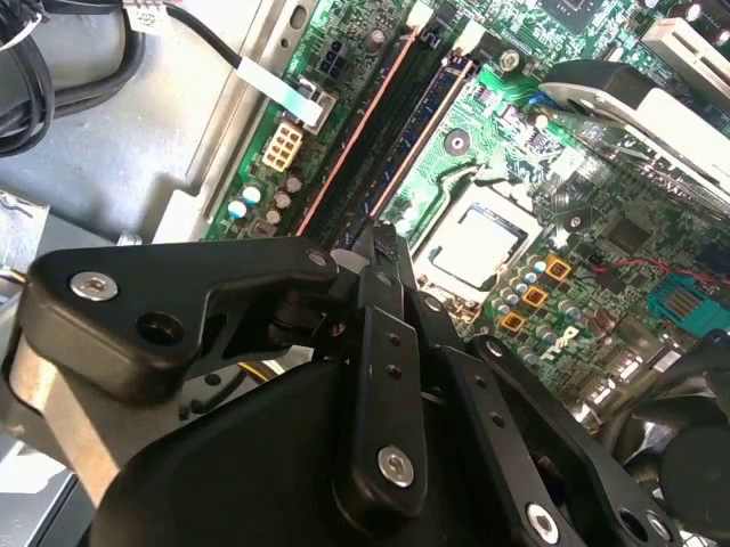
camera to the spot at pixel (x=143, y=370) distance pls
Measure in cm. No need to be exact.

About 6 centimetres.

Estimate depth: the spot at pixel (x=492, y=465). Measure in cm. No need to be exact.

It's about 7 centimetres away.

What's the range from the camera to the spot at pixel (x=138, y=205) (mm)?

225 millimetres.

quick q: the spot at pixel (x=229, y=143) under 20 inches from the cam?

yes

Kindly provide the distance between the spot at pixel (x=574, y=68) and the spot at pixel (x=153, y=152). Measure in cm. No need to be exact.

18 centimetres

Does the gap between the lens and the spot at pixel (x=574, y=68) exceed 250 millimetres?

no

